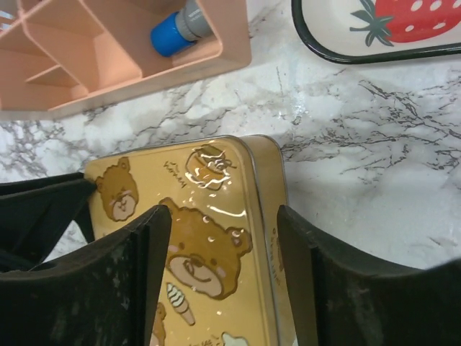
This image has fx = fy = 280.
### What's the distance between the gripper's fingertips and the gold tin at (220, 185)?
3.9 centimetres

